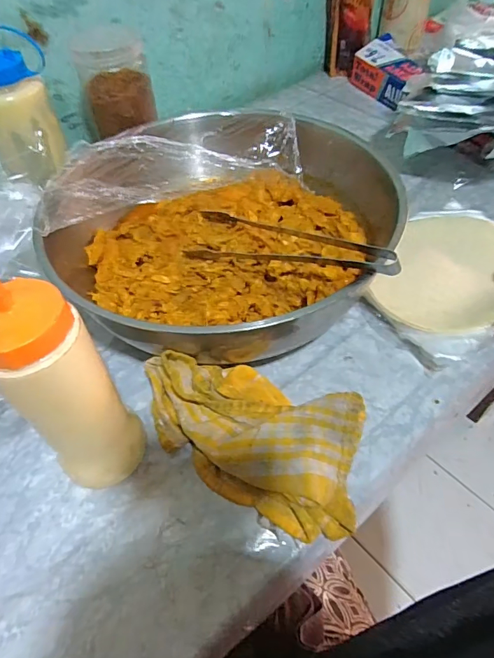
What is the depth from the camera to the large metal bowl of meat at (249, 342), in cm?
49.5
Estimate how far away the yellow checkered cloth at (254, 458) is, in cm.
37.0
